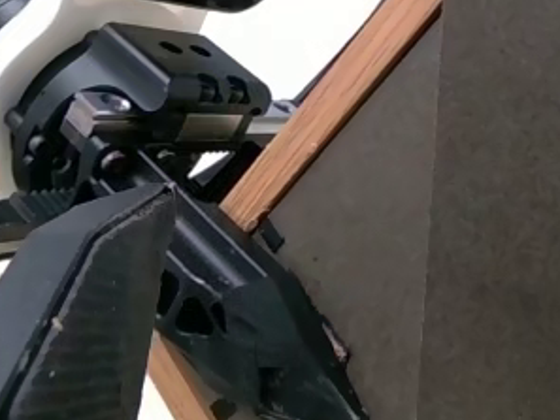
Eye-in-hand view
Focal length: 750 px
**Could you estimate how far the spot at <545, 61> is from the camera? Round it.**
10 cm

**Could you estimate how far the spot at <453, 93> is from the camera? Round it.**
11 cm

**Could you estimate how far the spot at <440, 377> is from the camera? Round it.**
12 cm

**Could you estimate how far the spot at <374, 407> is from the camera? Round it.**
14 cm

